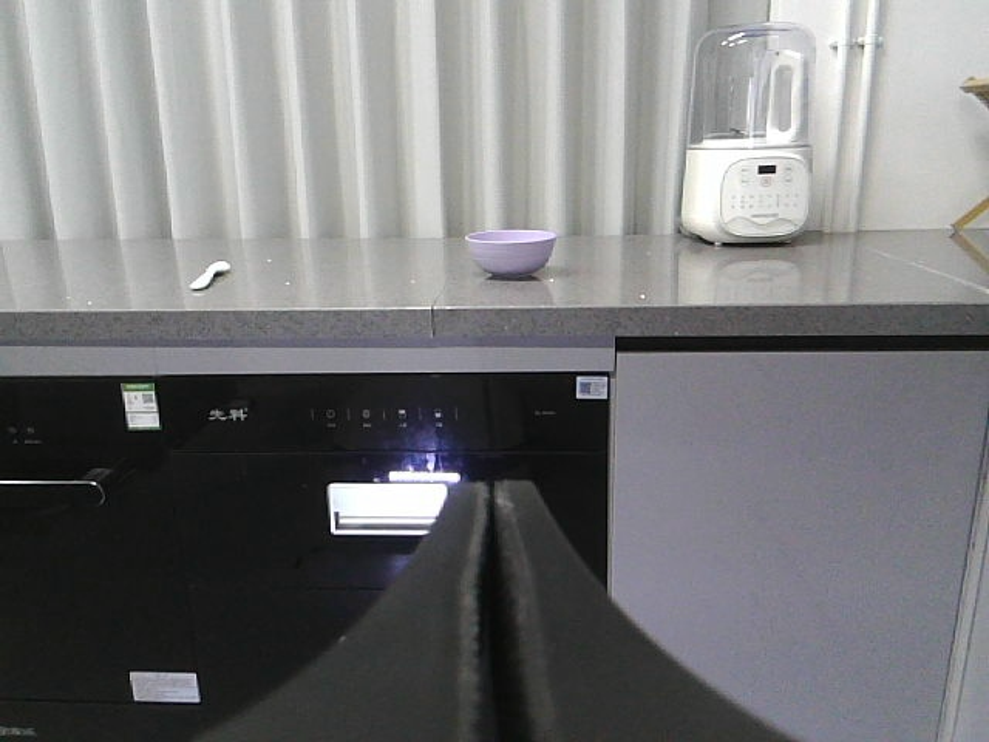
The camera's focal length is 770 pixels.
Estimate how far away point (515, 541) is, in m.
0.10
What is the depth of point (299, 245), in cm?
145.1
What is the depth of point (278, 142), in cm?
155.5
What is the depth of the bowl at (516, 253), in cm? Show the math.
True span ~ 11.1 cm
Opposite edges: (472, 253), (550, 253)
Span in the image = 550 - 472 = 78 px
Depth = focal length * true span / span in the image = 770 * 11.1 / 78 = 109.6 cm
